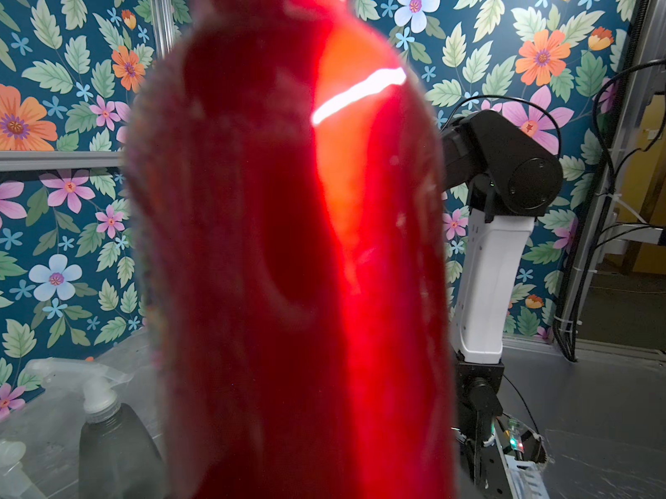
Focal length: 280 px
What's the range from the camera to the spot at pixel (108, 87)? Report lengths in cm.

59.6 cm

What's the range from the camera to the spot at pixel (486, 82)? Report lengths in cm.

60.7 cm

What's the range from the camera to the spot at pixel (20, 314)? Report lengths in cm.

50.6 cm

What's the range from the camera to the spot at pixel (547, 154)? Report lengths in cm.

27.7 cm

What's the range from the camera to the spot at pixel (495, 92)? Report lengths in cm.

60.8 cm

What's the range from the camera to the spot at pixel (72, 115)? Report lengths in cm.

54.4 cm

